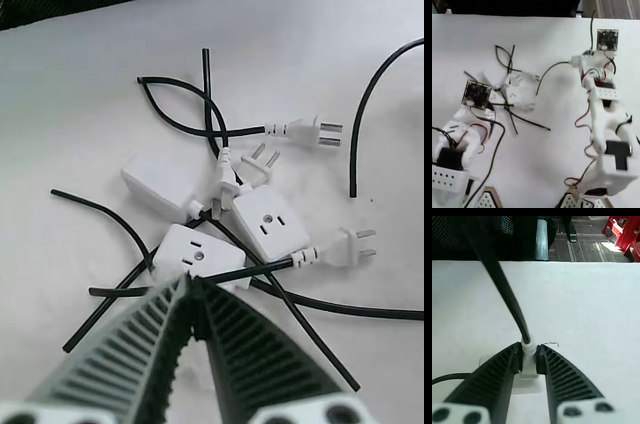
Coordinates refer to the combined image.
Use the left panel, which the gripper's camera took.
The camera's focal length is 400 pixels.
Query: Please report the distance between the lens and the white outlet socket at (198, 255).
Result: Around 21.7 centimetres
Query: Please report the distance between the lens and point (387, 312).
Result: Around 20.7 centimetres
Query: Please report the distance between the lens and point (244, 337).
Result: Around 10.7 centimetres
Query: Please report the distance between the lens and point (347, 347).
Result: Around 20.6 centimetres
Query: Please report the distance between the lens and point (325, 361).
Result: Around 20.3 centimetres
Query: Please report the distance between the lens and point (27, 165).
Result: Around 26.1 centimetres
